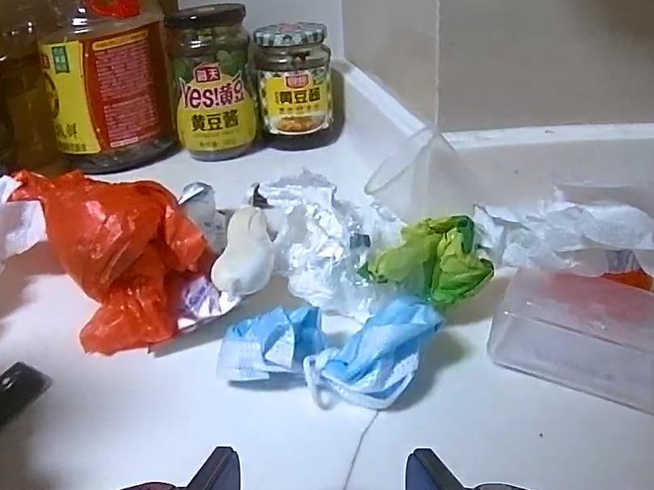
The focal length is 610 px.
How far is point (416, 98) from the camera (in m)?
0.37
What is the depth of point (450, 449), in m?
0.23
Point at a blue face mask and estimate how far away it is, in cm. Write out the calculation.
Position in the image: (365, 352)
Edges: (218, 370), (420, 349)
Size in the image = √((420 - 218)² + (370 - 349)²) = 203 px
Real size ≈ 8.6 cm
Distance from the camera = focal length × real size / size in the image = 610 × 8.6 / 203 = 25.8 cm
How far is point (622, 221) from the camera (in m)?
0.24
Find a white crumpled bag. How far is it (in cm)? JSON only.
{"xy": [648, 235], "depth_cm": 23.3}
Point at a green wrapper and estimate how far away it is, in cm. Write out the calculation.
Position in the image: (438, 259)
Edges: (401, 230), (460, 302)
Size in the image = √((460 - 401)² + (302 - 230)²) = 93 px
Real size ≈ 4.3 cm
Distance from the camera = focal length × real size / size in the image = 610 × 4.3 / 93 = 28.2 cm
